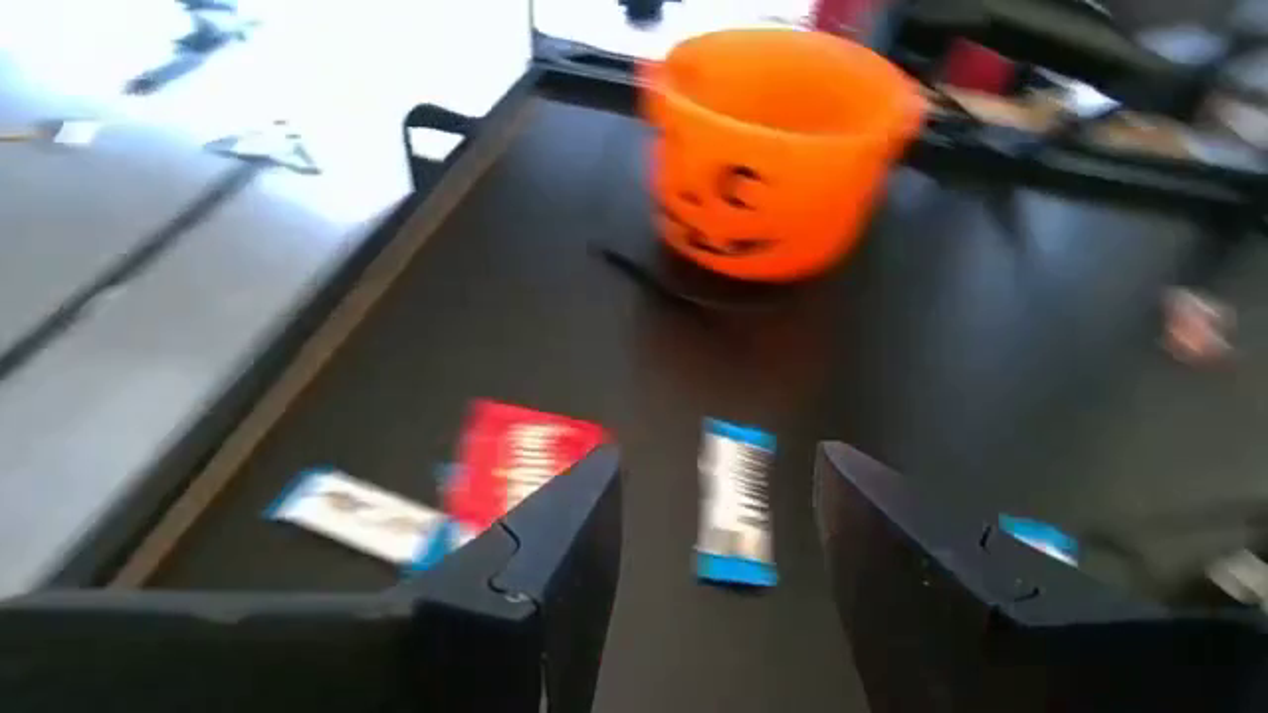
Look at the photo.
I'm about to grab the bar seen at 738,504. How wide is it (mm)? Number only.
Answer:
38
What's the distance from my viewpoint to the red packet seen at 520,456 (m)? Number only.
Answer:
0.36
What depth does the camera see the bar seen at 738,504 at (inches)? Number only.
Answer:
14
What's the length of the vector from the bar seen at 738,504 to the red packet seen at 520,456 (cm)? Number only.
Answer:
12
